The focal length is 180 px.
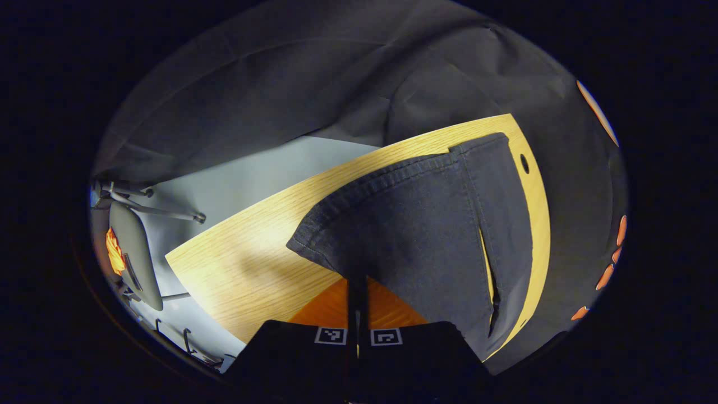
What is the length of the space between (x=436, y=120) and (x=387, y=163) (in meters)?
0.62

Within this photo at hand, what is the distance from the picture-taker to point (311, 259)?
0.14 metres

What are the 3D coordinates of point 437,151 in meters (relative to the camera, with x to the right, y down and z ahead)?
(0.096, -0.076, 0.197)

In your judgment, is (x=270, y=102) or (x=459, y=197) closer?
(x=459, y=197)

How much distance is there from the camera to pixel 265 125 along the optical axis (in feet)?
1.88

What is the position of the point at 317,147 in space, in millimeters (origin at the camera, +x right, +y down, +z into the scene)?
(-223, -355, 905)

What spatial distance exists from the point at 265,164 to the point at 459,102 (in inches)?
37.62

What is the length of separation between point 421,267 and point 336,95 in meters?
0.66

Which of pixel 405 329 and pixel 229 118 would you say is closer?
pixel 405 329

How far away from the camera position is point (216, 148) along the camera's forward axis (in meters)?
0.55

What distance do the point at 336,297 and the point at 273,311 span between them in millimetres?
84

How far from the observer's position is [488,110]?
1.367 feet

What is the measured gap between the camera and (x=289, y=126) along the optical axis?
2.174 feet

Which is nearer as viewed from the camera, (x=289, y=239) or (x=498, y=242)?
(x=289, y=239)

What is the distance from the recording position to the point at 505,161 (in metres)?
0.24

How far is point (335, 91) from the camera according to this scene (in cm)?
50.8

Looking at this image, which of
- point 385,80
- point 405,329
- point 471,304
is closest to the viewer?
point 405,329

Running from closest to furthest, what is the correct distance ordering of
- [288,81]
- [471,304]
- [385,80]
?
[471,304], [288,81], [385,80]

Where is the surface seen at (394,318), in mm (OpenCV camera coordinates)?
(19, 70, 78)

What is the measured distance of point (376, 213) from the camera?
0.538 feet

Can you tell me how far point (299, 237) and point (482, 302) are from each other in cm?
28.5

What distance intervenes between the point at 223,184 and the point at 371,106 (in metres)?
0.89

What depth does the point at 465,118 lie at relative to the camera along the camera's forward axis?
0.52 metres
